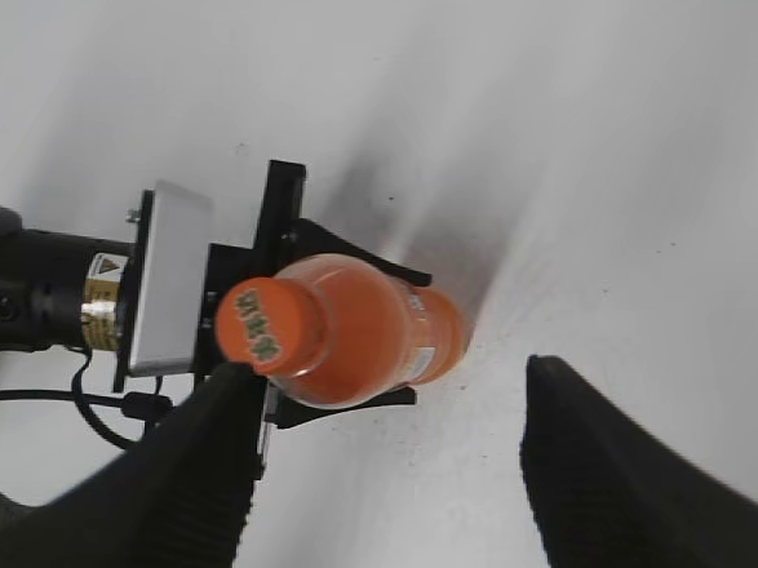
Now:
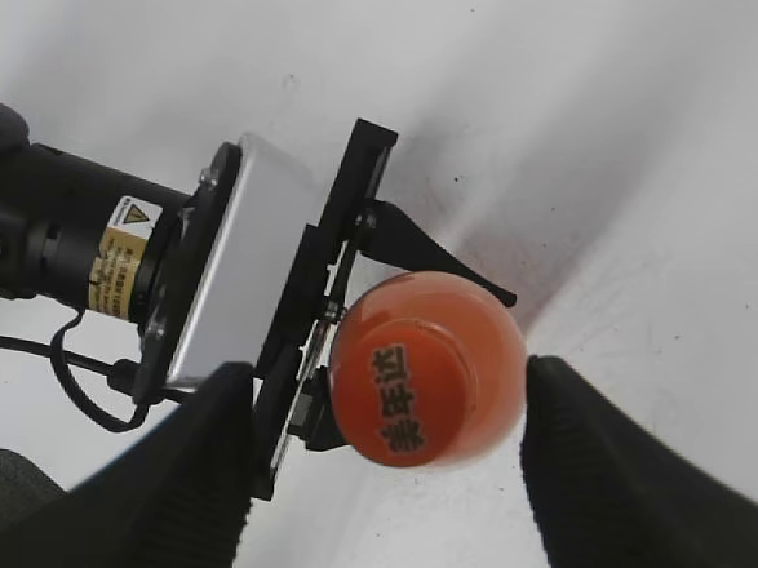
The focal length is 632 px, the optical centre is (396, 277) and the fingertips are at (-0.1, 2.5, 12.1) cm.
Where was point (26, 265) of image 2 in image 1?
[33, 320]
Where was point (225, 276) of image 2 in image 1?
[155, 292]
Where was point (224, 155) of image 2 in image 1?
[143, 200]
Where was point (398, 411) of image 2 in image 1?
[258, 333]
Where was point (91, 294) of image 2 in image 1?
[85, 333]
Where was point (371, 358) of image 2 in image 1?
[235, 302]
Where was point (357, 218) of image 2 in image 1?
[282, 237]
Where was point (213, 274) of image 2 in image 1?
[145, 291]
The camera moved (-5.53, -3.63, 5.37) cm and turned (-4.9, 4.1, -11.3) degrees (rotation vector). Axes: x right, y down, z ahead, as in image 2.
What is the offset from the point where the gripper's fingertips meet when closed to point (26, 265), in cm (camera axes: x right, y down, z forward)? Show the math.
Match in image 1: (33, 320)
Lens distortion: small
With the camera's turn undone = (33, 320) rotated by (4.9, -4.1, 11.3) degrees = (-27, 187)
Disparity in y = 187 - 265 = -78 px
Pixels from centre = 187 - 277 = -90 px
Depth = (focal length * move down - pixels from centre * move ahead) / disparity = (632 * (-3.63) - (-90) * 5.37) / (-78) = (-2294.16 - (-483.3)) / (-78) = -1810.86 / (-78) = 23.2 cm
Right of the camera ~ -13.4 cm
Down from the camera ~ -0.4 cm
From the fingertips = (right, down, depth) - fingertips = (-13.4, -0.4, 23.2) - (-0.1, 2.5, 12.1) = (-13.3, -2.9, 11.1) cm
Is that point where the fingertips would close? no
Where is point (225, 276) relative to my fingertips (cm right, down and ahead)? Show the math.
Match in image 1: (155, 292)
Lens distortion: small
With the camera's turn undone = (155, 292) rotated by (4.9, -4.1, 11.3) degrees = (108, 184)
Disparity in x = 108 - 225 = -117 px
Pixels from centre = 108 - 396 = -288 px
Depth = (focal length * move right - pixels from centre * move ahead) / disparity = (632 * (-5.53) - (-288) * 5.37) / (-117) = (-3494.96 - (-1546.56)) / (-117) = -1948.4 / (-117) = 16.7 cm
Right of the camera = (x - centre x) * depth / focal length = (225 - 396) * 16.7 / 632 = -4.5 cm
Down from the camera = (y - centre y) * depth / focal length = (276 - 277) * 16.7 / 632 = 0.0 cm
From the fingertips = (right, down, depth) - fingertips = (-4.5, 0.0, 16.7) - (-0.1, 2.5, 12.1) = (-4.4, -2.5, 4.6) cm
Is that point where the fingertips would close? no
